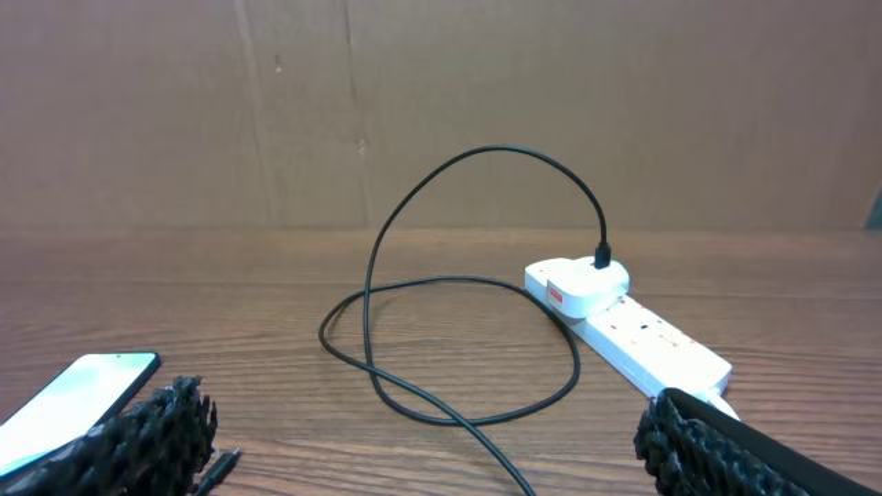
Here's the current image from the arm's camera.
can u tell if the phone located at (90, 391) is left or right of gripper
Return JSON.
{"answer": "left"}
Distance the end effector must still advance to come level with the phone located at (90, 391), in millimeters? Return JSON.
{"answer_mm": 202}
